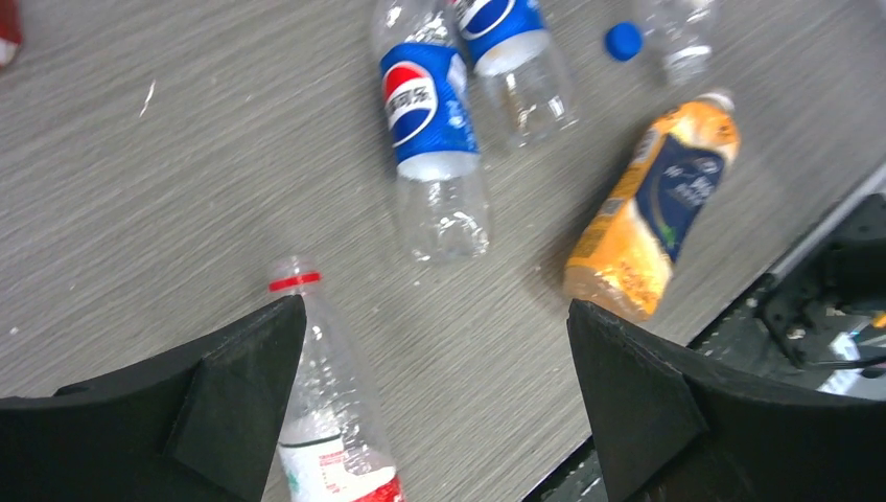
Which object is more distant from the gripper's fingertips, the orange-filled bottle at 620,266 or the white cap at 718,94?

The white cap

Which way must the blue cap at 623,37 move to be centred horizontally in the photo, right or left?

Left

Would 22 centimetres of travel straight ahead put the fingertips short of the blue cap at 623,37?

Yes

